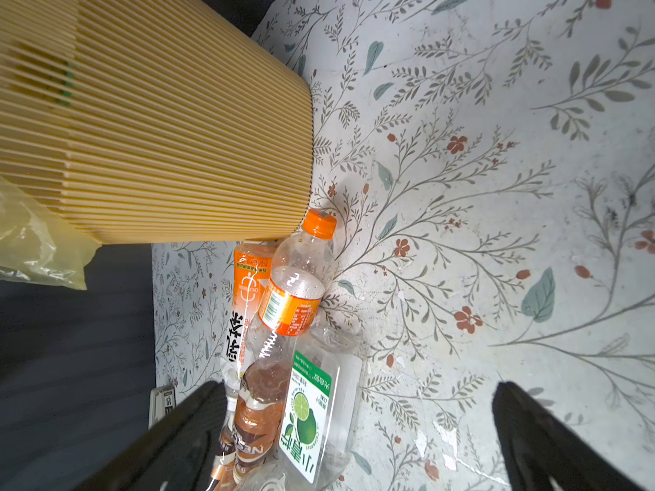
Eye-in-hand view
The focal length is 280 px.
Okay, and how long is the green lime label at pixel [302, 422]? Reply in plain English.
That's around 9.2 centimeters.
